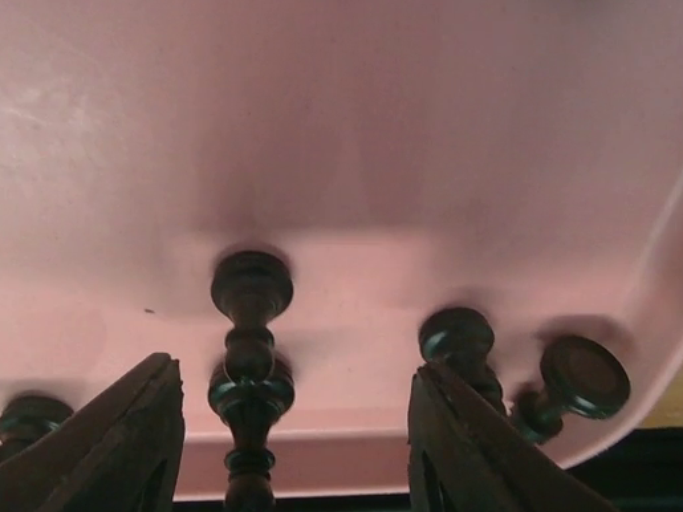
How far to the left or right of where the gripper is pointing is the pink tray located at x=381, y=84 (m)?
right 0.012m
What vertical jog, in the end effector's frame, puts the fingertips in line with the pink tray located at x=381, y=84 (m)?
up 0.054m
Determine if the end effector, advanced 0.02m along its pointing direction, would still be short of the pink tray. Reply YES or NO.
NO
